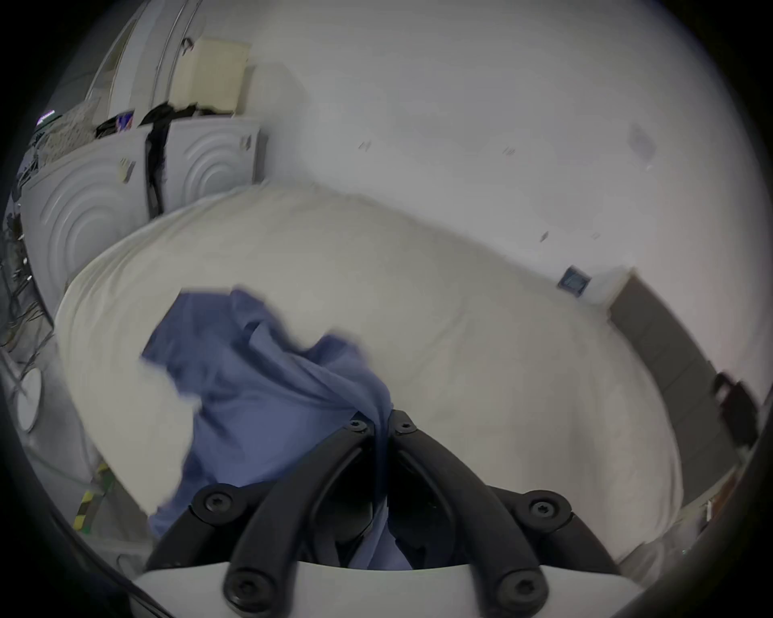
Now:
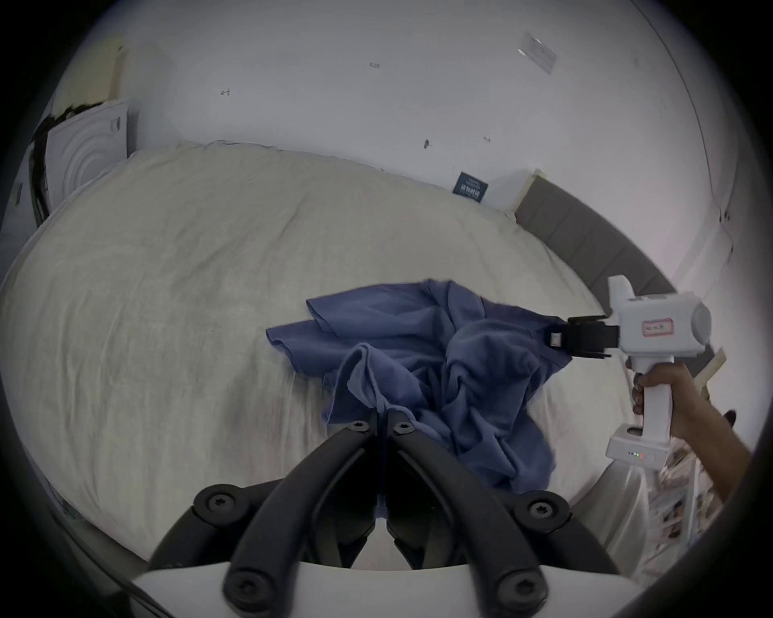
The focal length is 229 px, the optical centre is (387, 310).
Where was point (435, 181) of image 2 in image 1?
[545, 272]
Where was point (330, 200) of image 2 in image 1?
[490, 306]
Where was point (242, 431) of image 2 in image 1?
hidden
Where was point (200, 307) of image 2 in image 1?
[433, 407]
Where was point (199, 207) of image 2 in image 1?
[391, 292]
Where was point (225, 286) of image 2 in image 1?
[447, 390]
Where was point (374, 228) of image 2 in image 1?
[525, 341]
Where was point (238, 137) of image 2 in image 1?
[376, 196]
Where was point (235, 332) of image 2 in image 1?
[463, 431]
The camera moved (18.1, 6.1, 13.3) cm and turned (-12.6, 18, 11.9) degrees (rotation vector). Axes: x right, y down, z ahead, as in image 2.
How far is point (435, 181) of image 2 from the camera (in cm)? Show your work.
In image 1: (545, 272)
Lens distortion: too large to triangulate
Depth by eye ≈ 101.1 cm
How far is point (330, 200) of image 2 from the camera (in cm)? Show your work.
In image 1: (490, 306)
Lens distortion: too large to triangulate
Depth by eye ≈ 43.7 cm
